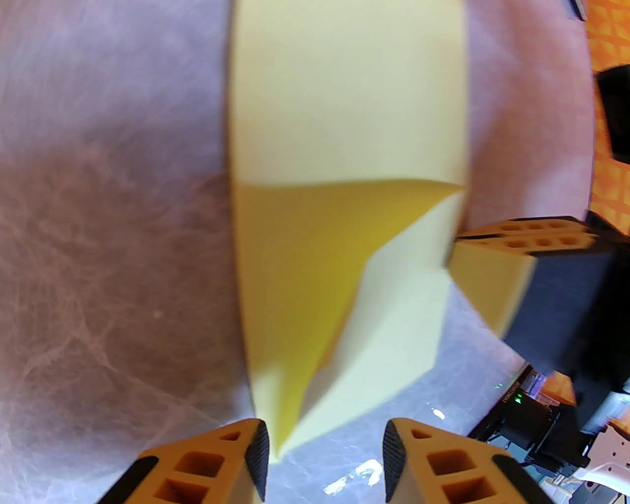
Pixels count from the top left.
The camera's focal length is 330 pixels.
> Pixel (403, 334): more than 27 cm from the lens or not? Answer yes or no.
No.
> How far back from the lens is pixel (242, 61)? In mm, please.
63 mm.
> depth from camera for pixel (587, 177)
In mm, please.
320 mm.
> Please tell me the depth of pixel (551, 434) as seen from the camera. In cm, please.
26.4 cm.
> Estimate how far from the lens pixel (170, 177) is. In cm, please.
6.4 cm.
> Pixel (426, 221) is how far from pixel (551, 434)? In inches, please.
13.7 in.
